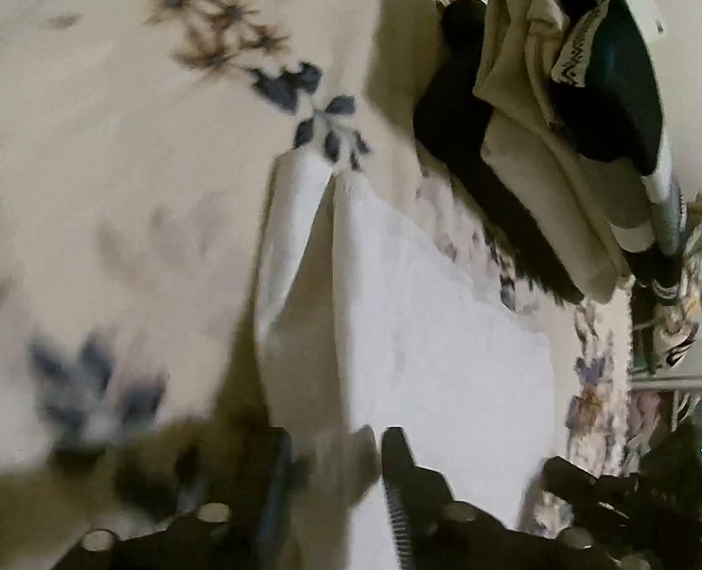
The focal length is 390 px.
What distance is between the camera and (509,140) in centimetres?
22.6

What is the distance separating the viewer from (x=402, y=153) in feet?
0.671

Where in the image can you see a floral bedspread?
(12, 159)

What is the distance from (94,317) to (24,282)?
0.076 feet

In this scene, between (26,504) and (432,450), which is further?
(432,450)

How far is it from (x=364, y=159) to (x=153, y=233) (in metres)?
0.110

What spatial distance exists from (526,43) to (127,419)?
11.40 inches

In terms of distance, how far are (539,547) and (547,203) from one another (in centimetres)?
24.6

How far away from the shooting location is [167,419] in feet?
0.329

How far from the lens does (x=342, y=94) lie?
17.9 cm

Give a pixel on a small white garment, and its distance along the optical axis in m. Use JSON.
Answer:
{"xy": [411, 310], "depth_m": 0.180}

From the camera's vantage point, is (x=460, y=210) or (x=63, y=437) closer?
(x=63, y=437)

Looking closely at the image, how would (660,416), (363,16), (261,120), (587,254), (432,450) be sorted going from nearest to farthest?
(261,120), (432,450), (363,16), (587,254), (660,416)

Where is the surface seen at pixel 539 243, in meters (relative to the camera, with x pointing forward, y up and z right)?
(0.301, 0.039, 0.158)

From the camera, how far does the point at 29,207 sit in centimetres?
8.0

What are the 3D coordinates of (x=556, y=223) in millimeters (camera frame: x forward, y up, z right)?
(268, 51, 157)

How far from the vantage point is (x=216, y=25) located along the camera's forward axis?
13.5 cm

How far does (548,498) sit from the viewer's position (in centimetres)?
27.2

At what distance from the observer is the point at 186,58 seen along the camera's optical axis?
123mm
